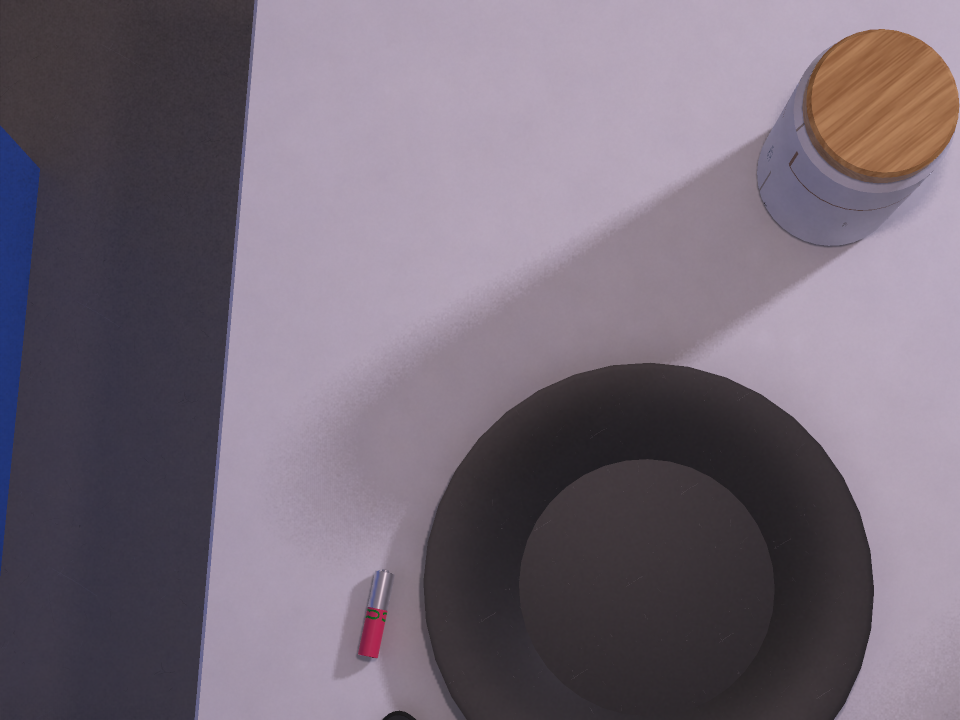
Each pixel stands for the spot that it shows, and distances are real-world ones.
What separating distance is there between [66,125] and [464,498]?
812mm

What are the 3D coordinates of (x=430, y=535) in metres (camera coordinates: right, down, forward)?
(-0.025, 0.090, 1.029)

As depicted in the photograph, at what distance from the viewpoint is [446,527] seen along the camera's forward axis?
103.0 cm

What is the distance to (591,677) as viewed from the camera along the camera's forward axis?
1.03 m

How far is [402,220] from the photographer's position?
106.8 cm

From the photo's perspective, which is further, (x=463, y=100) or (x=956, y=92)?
(x=463, y=100)

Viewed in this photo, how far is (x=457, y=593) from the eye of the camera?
40.45 inches

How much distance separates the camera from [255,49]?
108.1 cm

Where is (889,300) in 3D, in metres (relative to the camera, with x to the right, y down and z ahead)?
(0.216, -0.031, 1.062)

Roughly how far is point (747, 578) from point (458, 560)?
14.9cm

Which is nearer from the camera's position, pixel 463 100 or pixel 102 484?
pixel 463 100

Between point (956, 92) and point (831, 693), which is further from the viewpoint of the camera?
point (831, 693)

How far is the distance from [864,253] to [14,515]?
86.4cm

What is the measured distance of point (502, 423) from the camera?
3.402 ft

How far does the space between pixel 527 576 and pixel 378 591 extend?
0.08 meters

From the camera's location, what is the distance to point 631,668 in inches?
40.60

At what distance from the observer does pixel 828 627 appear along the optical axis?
102.6cm
